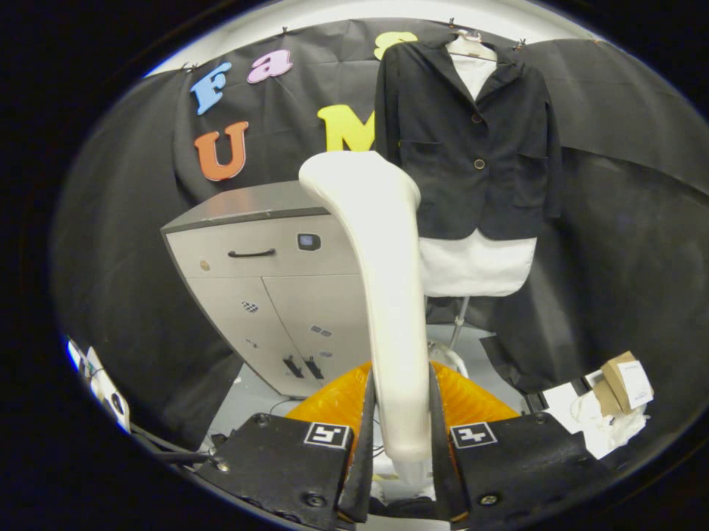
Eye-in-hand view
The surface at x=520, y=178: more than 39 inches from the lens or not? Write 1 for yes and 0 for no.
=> 0
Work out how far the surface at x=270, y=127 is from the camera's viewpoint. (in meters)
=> roughly 0.785 meters
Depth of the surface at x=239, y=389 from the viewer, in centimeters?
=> roughly 107.7 centimeters
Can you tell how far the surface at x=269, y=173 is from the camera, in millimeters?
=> roughly 906 millimeters
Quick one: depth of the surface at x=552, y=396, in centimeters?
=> roughly 39.4 centimeters
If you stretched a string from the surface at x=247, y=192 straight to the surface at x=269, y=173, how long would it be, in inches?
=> roughly 15.0 inches
